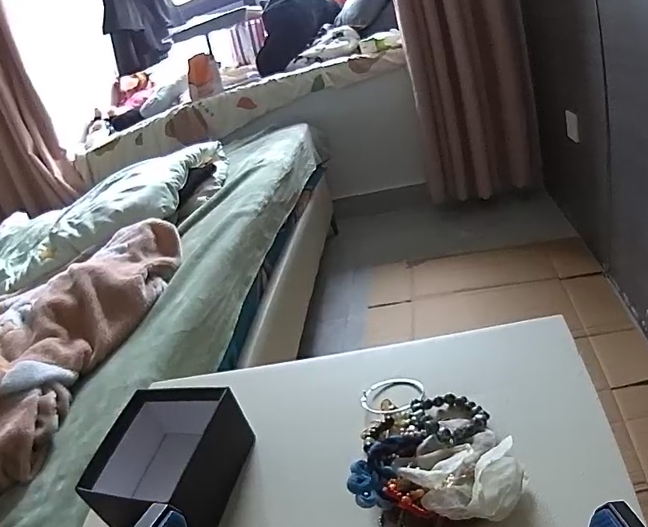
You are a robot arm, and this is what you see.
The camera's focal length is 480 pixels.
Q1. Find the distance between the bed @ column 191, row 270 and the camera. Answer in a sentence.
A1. The depth is 30.3 inches.

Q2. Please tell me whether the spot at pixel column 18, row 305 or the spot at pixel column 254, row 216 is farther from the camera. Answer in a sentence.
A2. The spot at pixel column 254, row 216 is further.

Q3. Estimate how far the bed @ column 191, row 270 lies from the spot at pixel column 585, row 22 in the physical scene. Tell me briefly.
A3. Approximately 40.9 inches.

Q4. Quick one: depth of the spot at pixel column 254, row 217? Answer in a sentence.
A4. Its depth is about 39.0 inches.

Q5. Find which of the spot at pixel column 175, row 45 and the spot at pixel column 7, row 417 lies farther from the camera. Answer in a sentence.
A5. That would be the spot at pixel column 175, row 45.

